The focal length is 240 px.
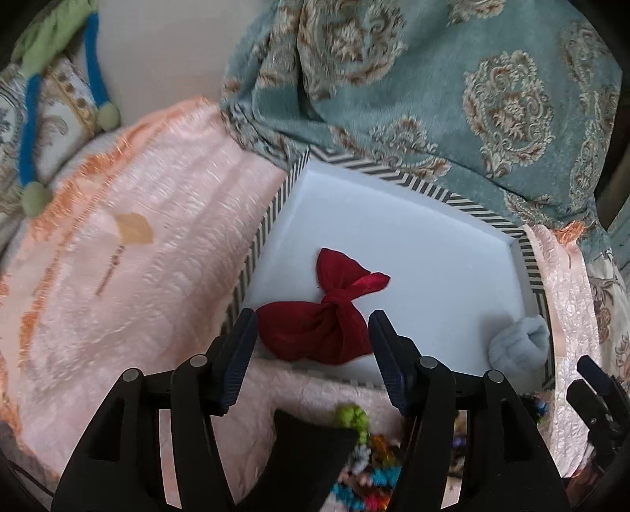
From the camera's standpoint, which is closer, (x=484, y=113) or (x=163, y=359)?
(x=163, y=359)

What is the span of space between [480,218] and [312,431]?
1.015 feet

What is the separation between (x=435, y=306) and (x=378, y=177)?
0.518ft

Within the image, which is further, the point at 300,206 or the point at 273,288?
the point at 300,206

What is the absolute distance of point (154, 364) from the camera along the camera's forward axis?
12.6 cm

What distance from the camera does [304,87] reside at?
0.967 ft

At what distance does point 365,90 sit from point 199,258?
323 millimetres

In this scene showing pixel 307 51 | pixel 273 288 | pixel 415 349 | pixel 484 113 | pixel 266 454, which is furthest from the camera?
pixel 484 113

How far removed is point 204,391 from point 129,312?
15.5cm

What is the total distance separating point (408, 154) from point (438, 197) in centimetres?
9.3

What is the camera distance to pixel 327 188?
267 mm

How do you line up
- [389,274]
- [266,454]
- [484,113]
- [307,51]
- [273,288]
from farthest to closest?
[484,113]
[307,51]
[389,274]
[273,288]
[266,454]

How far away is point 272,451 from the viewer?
0.377 ft

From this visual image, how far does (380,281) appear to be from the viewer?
0.186 metres

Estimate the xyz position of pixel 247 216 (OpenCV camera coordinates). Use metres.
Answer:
(-0.062, -0.040, 0.226)

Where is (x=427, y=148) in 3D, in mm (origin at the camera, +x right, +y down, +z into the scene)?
(176, -168, 315)

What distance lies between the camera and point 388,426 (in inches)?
5.63

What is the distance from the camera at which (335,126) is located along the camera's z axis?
326 mm

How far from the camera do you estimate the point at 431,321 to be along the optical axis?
0.640ft

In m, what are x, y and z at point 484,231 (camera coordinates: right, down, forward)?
(0.238, -0.037, 0.273)

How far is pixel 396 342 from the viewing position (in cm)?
8.9

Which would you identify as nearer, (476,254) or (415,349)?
(415,349)

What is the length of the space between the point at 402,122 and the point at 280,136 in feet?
0.605
